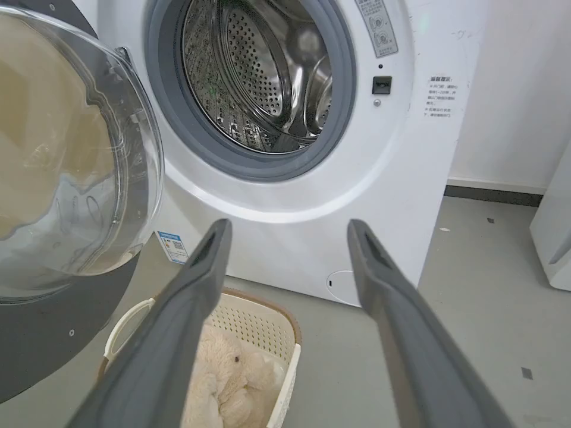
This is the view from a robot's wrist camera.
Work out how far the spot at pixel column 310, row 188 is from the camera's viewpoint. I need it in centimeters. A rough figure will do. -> about 50 centimeters
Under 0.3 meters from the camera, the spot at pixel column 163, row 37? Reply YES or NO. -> NO
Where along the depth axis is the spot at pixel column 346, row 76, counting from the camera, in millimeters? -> about 371 millimeters
